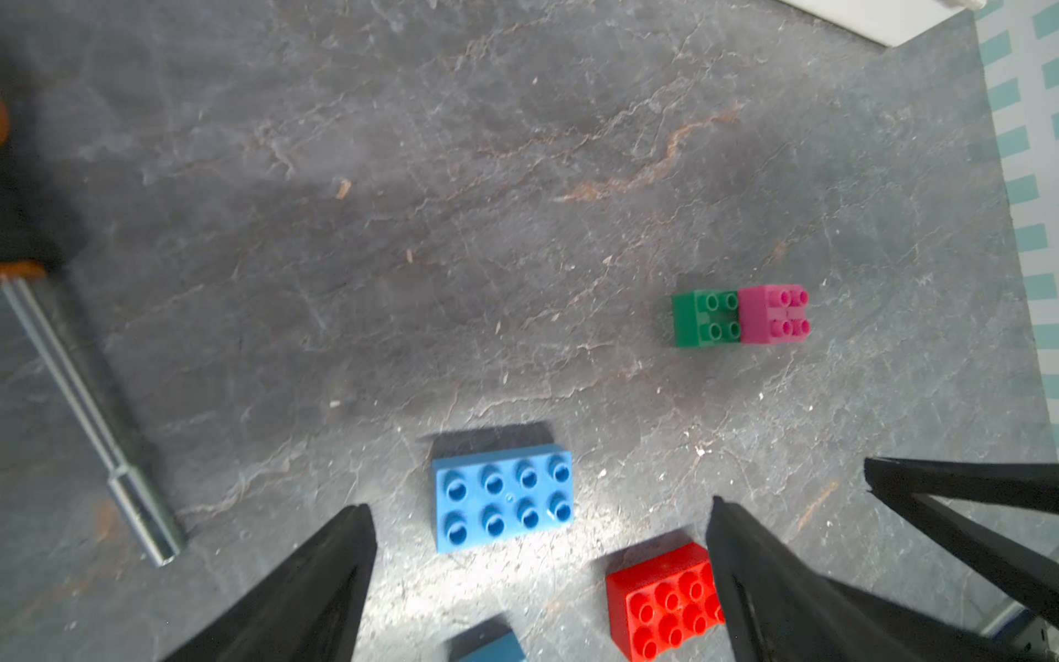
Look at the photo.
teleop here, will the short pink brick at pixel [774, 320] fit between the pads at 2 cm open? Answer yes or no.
No.
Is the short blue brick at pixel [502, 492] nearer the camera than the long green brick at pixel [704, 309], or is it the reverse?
The short blue brick is closer.
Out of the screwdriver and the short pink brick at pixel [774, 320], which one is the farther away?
the short pink brick
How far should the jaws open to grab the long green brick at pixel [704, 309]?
I'd put it at 3.9 cm.
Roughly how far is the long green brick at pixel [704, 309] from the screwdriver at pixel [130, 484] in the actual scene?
Roughly 25.9 cm in a straight line.
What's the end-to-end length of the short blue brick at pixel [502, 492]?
My estimate is 6.3 cm.
